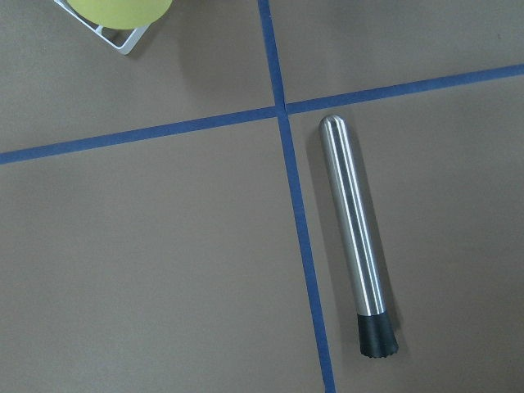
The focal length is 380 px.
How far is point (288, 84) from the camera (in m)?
0.341
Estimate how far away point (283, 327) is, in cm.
34.3
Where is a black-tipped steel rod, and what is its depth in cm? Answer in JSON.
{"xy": [354, 238], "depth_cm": 32.6}
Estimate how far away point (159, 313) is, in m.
0.342
